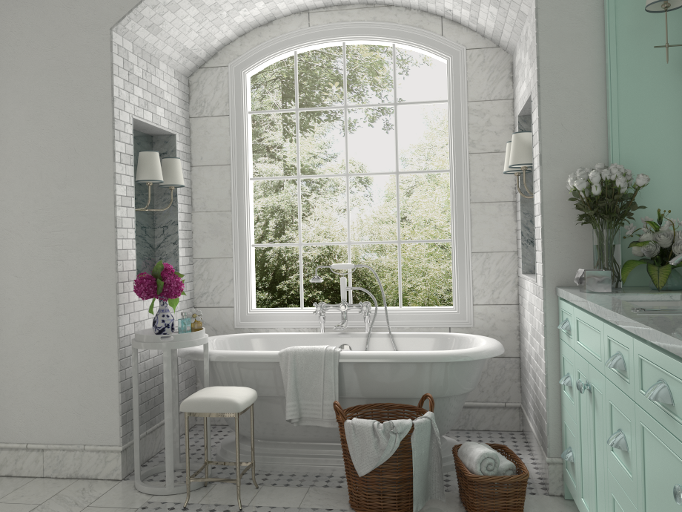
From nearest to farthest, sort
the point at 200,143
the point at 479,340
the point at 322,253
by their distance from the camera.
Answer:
the point at 479,340
the point at 200,143
the point at 322,253

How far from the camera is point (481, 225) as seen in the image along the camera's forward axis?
4.83 metres

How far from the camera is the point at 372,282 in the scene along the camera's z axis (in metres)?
10.1

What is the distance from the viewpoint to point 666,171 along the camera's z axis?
344 cm

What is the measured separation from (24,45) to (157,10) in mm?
851

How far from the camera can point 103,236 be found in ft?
13.1

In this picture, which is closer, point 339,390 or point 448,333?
point 339,390

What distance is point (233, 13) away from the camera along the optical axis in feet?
15.3

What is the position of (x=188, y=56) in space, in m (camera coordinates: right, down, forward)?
(-1.14, -1.49, 4.87)

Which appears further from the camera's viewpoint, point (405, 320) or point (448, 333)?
point (405, 320)

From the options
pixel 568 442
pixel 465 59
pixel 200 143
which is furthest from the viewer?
pixel 200 143

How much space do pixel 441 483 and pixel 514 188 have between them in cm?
225

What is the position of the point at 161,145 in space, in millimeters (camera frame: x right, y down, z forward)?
(-1351, -833, 4910)

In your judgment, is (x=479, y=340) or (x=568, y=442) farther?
(x=479, y=340)

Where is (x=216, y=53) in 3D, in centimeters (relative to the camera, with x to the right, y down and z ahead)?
(-98, -159, 512)

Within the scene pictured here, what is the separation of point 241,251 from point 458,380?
6.70 feet

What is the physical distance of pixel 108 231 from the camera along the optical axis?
3999mm

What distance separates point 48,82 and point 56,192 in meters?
0.68

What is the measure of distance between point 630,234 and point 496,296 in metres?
1.55

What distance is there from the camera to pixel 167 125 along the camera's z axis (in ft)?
15.5

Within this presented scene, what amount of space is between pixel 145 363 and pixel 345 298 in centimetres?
147

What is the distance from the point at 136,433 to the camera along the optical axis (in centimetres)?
394

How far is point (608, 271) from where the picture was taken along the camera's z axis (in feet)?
10.3
